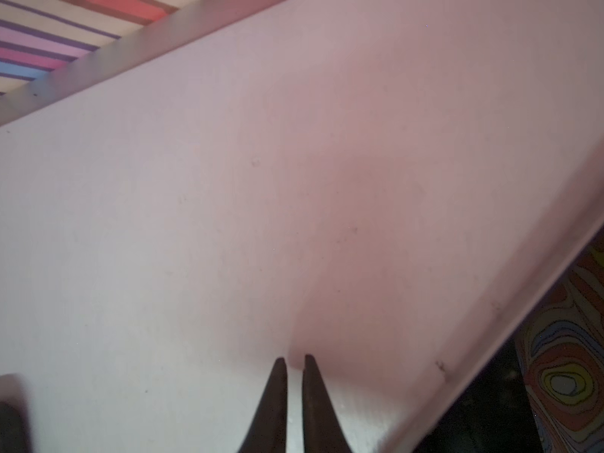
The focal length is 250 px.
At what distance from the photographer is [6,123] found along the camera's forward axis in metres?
0.151

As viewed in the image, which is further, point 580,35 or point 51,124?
point 51,124

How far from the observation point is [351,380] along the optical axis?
98mm

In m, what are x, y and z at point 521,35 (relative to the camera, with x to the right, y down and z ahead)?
(0.077, -0.062, 0.090)

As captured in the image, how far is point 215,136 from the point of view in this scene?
116 millimetres

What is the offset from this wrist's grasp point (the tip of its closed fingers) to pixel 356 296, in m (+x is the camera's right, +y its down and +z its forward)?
(0.023, -0.025, 0.004)

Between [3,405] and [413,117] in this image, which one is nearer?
[413,117]

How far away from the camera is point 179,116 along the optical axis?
0.396 feet

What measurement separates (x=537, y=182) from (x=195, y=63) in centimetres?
14.8

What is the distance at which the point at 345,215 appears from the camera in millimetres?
101

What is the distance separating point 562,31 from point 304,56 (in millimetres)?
90

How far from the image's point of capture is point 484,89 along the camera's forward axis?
0.301ft

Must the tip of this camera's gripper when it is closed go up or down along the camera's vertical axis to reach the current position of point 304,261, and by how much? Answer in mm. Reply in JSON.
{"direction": "up", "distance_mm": 37}

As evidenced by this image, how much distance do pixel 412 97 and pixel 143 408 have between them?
0.172 meters

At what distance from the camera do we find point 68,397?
0.126 metres

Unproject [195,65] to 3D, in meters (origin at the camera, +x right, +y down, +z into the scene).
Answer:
(-0.051, -0.072, 0.121)

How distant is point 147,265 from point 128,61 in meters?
0.102

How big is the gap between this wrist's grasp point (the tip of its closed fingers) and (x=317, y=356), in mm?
10

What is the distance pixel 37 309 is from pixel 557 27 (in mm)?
257

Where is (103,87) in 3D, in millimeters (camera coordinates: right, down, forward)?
(-107, -69, 133)

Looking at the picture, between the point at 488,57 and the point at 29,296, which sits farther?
the point at 29,296

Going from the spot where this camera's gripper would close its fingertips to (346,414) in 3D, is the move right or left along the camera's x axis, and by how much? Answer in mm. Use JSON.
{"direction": "right", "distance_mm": 19}

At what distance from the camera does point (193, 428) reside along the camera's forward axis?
0.112m

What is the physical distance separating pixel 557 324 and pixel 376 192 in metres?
0.068

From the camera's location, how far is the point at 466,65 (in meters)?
0.094
